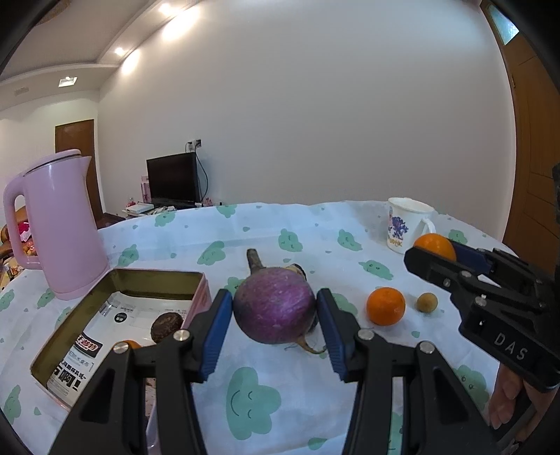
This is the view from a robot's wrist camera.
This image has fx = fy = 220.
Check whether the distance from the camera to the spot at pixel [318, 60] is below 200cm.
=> yes
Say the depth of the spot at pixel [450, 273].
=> The spot at pixel [450, 273] sits about 9.2cm away.
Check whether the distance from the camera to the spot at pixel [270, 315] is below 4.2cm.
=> no
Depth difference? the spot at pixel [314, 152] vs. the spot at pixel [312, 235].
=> By about 86.9cm.
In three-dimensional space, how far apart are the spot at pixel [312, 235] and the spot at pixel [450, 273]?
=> It's about 33.3cm.
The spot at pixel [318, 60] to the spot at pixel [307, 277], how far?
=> It's about 144.8cm.
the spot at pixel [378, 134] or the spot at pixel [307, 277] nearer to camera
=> It's the spot at pixel [307, 277].
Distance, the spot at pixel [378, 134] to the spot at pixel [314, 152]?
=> 43.1cm
